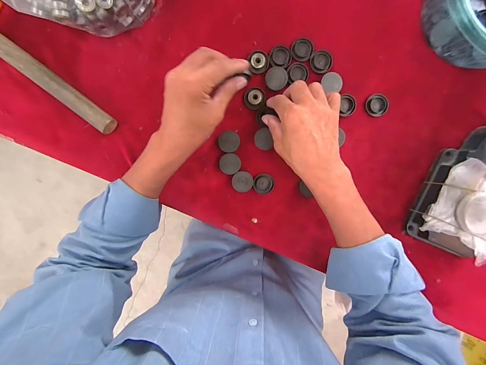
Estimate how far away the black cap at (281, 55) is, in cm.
34.3
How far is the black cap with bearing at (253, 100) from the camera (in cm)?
34.9
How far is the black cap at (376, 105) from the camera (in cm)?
34.6
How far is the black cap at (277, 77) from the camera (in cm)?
34.2
